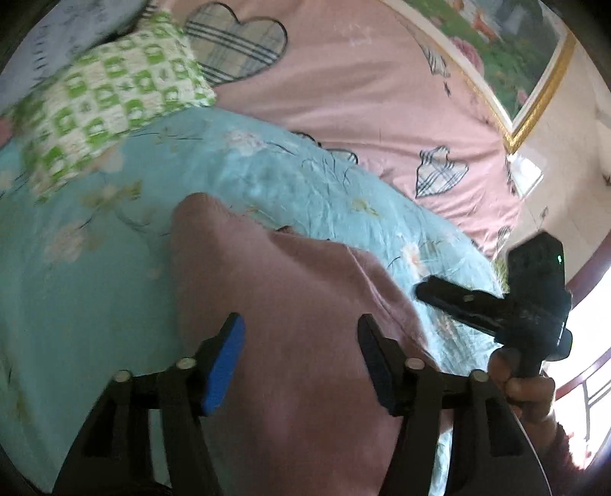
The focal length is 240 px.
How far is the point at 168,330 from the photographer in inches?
6.37

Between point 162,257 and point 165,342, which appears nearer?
point 165,342

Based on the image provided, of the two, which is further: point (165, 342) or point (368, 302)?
point (368, 302)

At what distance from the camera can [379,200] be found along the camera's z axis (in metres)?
0.46

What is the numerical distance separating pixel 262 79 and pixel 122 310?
1.409 ft

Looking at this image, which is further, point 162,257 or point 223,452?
point 162,257

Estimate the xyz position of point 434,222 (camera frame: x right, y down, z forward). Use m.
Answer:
(0.367, -0.097, 0.573)

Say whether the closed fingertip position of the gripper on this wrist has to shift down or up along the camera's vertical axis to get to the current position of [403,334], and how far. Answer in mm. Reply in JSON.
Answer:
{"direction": "down", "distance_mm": 42}

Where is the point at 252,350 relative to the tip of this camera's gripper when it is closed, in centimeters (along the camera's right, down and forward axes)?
(-3.0, 2.3, 0.6)

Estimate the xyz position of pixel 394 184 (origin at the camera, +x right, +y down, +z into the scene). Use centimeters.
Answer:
(23.9, -18.8, 55.0)

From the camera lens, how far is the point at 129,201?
8.20 inches

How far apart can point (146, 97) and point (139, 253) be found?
260 mm

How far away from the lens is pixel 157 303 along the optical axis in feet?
0.56

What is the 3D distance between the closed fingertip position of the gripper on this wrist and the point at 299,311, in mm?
42

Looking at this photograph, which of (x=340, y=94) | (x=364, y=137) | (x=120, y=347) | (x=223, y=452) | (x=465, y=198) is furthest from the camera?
(x=465, y=198)

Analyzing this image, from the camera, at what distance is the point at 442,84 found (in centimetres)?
35.4

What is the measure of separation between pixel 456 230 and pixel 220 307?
0.76m

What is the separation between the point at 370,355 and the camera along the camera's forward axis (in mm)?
93

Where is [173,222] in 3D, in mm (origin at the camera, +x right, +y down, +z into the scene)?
(-120, -34, 198)

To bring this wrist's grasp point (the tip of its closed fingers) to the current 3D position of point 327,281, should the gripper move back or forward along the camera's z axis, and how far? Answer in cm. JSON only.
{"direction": "forward", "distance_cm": 9.0}

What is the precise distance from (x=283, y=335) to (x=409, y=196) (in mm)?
566

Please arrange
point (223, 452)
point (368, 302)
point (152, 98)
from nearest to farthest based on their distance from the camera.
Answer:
point (223, 452) < point (368, 302) < point (152, 98)

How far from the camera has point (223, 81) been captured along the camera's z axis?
1.115 feet

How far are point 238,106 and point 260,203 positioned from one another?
247mm

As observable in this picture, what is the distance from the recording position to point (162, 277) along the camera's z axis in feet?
0.61

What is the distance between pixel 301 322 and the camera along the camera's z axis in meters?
0.17
